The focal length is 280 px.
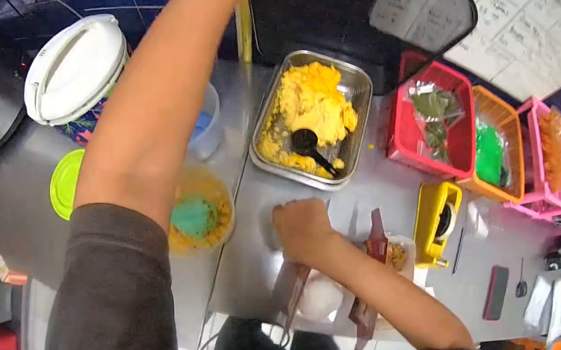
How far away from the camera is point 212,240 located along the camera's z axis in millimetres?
557

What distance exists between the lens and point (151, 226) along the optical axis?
164mm

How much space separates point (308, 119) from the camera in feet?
1.982

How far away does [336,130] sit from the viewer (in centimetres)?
60.4

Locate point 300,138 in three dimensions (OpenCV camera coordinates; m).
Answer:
(0.042, -0.076, 0.588)

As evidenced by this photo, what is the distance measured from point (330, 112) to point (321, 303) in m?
0.396

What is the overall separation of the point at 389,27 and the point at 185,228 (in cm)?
60.6

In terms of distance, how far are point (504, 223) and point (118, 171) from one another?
882 mm

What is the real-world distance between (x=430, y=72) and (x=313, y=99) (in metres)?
0.358

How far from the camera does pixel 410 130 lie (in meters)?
0.653

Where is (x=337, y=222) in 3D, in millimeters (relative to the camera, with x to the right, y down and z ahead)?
(125, 104, 608)

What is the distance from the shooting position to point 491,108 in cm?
63.1

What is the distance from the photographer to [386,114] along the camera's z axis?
2.179 feet

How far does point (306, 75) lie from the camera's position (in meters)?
0.611

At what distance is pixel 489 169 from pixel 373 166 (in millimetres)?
345

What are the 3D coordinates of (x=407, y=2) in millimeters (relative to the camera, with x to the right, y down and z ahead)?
(278, -377, 483)

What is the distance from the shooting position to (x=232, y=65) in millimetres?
755
